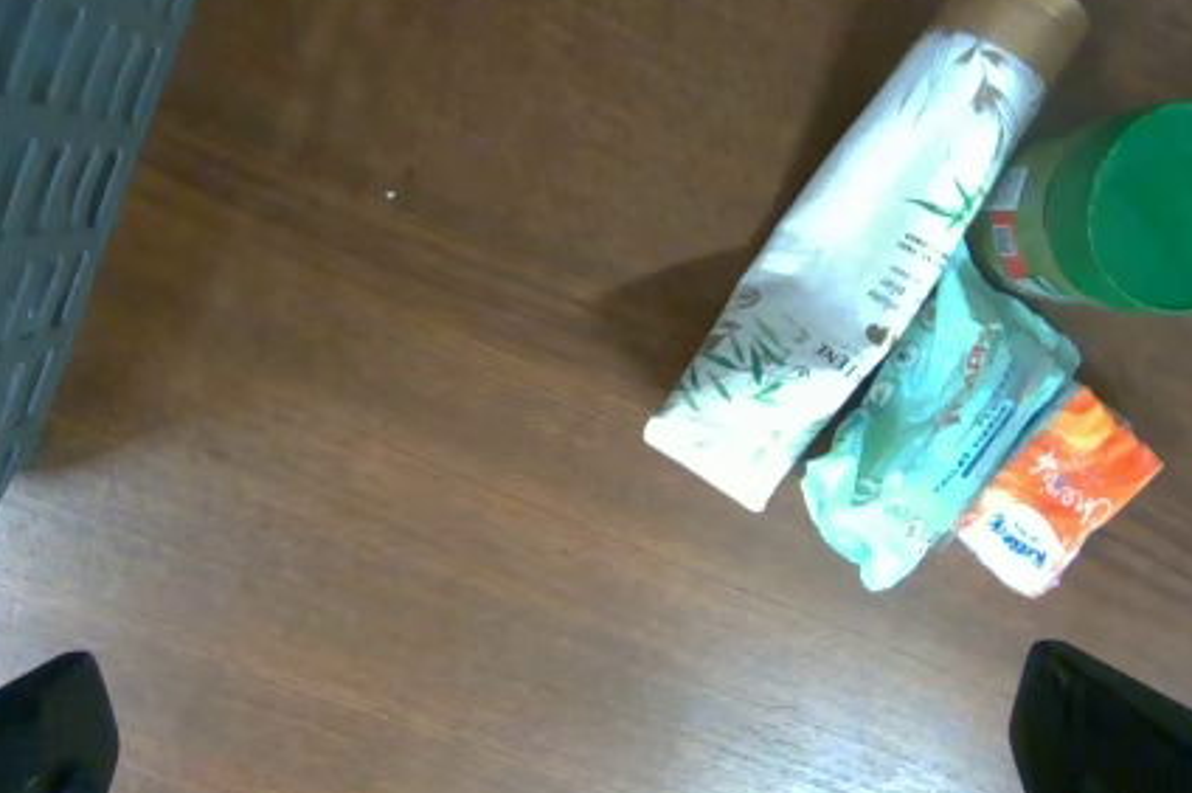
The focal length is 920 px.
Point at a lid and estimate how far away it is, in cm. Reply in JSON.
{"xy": [1190, 203], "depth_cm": 28.0}
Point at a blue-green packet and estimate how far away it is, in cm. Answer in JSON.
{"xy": [976, 372], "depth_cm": 32.9}
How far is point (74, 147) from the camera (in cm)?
26.3
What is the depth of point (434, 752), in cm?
38.9
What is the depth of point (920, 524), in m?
0.334
